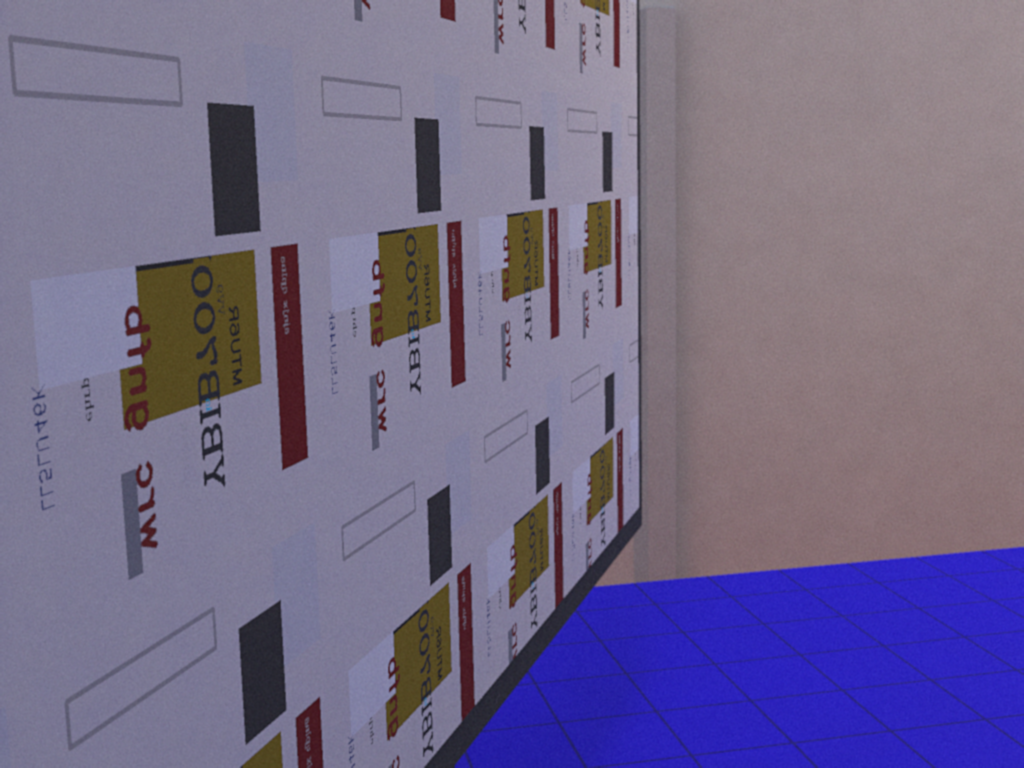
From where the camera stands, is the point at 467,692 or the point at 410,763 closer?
the point at 410,763

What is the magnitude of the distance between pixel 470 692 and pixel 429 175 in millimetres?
149

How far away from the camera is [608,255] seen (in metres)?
0.518

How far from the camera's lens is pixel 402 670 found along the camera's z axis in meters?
0.323

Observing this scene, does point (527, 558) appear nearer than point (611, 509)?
Yes

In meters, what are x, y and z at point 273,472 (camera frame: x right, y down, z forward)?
(-0.047, 0.018, 0.255)

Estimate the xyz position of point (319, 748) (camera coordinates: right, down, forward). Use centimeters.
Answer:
(-4.2, 7.9, 27.9)

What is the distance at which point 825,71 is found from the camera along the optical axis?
2527 mm

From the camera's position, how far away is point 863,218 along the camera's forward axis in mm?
2538

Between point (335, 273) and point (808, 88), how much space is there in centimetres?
241.9

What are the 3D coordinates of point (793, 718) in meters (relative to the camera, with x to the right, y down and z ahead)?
(0.132, 0.157, 0.602)

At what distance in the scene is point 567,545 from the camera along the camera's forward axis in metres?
0.471

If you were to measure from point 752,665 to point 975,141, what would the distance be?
1.997m

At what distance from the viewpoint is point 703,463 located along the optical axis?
2778 millimetres

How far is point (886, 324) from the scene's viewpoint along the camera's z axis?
2550 millimetres

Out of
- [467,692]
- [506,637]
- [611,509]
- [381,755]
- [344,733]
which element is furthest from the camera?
[611,509]

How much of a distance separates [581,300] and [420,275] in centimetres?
16.1

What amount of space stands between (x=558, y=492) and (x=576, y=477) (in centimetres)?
2.5

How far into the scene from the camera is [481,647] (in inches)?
15.00

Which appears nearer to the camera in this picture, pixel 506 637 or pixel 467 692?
pixel 467 692

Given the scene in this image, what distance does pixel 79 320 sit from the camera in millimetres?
195

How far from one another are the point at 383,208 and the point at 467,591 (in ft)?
0.397

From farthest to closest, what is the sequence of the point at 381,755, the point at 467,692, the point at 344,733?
the point at 467,692 > the point at 381,755 > the point at 344,733
